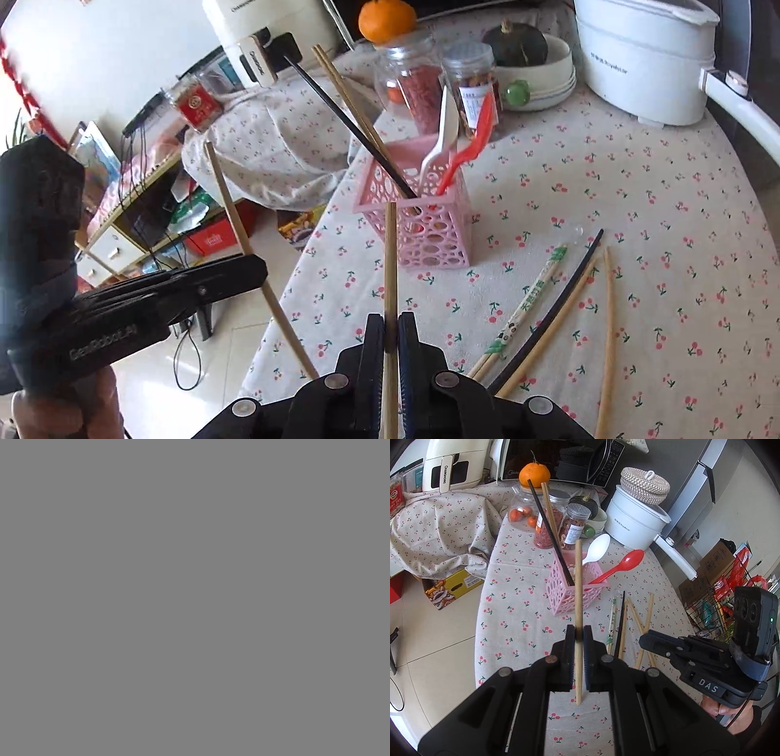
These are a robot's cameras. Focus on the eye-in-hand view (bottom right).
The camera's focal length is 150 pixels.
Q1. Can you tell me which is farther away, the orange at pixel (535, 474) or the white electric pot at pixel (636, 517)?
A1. white electric pot

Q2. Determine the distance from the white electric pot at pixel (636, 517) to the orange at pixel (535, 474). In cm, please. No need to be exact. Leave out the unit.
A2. 32

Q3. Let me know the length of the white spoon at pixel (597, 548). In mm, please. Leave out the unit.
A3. 54

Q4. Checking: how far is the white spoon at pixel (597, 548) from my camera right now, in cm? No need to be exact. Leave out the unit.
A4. 24

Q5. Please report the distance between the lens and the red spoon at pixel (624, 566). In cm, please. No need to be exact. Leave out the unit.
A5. 20

